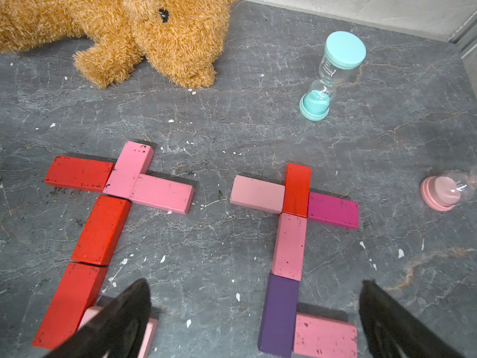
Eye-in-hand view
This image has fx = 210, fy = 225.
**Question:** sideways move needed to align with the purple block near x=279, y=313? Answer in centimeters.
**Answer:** right: 1.9 centimeters

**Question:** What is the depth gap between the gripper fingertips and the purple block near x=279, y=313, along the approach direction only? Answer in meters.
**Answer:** about 0.061 meters

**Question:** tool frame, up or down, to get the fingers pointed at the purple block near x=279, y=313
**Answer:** down

